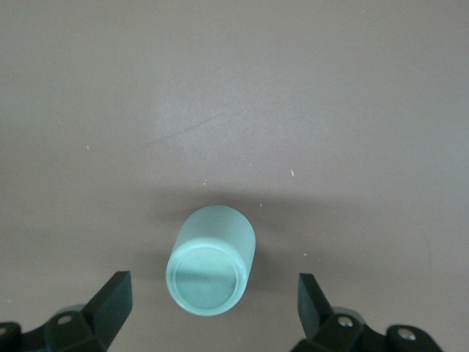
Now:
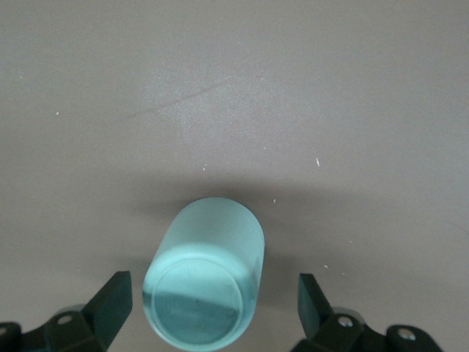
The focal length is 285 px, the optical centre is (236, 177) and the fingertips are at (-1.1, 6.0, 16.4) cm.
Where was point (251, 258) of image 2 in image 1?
[244, 249]
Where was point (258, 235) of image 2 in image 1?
[250, 233]
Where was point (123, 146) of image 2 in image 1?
[140, 169]
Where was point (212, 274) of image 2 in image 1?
[216, 259]
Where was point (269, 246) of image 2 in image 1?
[260, 242]
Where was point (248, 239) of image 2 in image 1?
[241, 235]
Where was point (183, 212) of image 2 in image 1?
[191, 217]
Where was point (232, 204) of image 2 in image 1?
[229, 210]
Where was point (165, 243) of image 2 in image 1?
[181, 239]
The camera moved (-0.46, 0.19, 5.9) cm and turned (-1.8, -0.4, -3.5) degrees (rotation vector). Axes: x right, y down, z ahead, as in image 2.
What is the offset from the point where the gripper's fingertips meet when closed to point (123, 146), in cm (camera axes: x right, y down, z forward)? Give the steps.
Same point in image 1: (140, 169)
Lens distortion: small
Corrected for the turn = (140, 169) rotated by (1.8, 0.4, 3.5) degrees = (143, 154)
Shift in x = 143 − 123 = 20 px
Pixels from centre = 143 − 236 = -93 px
Depth = (focal length × move right − pixels from centre × move ahead) ÷ shift = (285 × (-0.46) − (-93) × 5.9) ÷ 20 = (-131.1 − (-548.7)) ÷ 20 = 417.6 ÷ 20 = 20.9 cm
Right of the camera = (x − centre x) × depth ÷ focal length = (123 − 236) × 20.9 ÷ 285 = -8.3 cm
Down from the camera = (y − centre y) × depth ÷ focal length = (146 − 177) × 20.9 ÷ 285 = -2.3 cm
Offset = (right, down, depth) − fingertips = (-8.3, -2.3, 20.9) − (-1.1, 6.0, 16.4) = (-7.2, -8.3, 4.5) cm
Between the fingers? no
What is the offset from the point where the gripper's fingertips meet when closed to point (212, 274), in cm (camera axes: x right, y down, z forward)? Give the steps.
Same point in image 1: (216, 259)
Lens distortion: small
Corrected for the turn = (216, 259) rotated by (1.8, 0.4, 3.5) degrees = (214, 248)
Shift in y = 248 − 274 = -26 px
Pixels from centre = 248 − 177 = 71 px
Depth = (focal length × move down − pixels from centre × move ahead) ÷ shift = (285 × 0.19 − 71 × 5.9) ÷ (-26) = (54.15 − 418.9) ÷ (-26) = -364.75 ÷ (-26) = 14.0 cm
Right of the camera = (x − centre x) × depth ÷ focal length = (212 − 236) × 14.0 ÷ 285 = -1.2 cm
Down from the camera = (y − centre y) × depth ÷ focal length = (274 − 177) × 14.0 ÷ 285 = 4.8 cm
Offset = (right, down, depth) − fingertips = (-1.2, 4.8, 14.0) − (-1.1, 6.0, 16.4) = (-0.1, -1.2, -2.4) cm
Between the fingers? maybe
